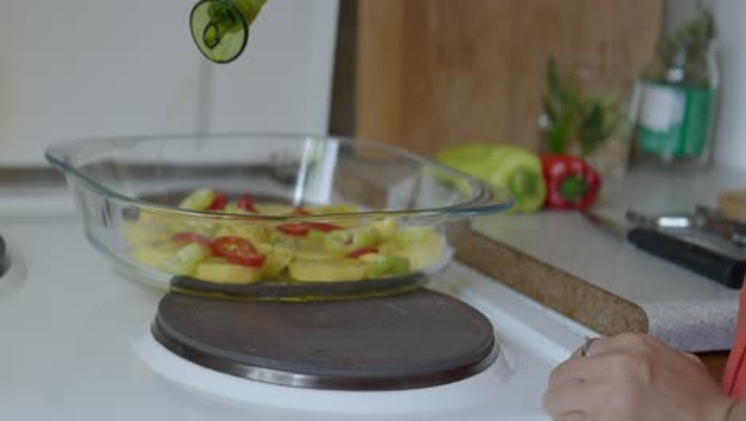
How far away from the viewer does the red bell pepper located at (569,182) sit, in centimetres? About 130.2 cm.
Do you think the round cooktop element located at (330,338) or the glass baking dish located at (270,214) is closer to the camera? The round cooktop element.
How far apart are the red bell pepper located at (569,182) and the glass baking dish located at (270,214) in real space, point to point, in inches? About 9.8 in.
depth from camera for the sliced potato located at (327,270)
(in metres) About 1.062 m.
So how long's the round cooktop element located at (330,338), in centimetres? About 18.7 cm.
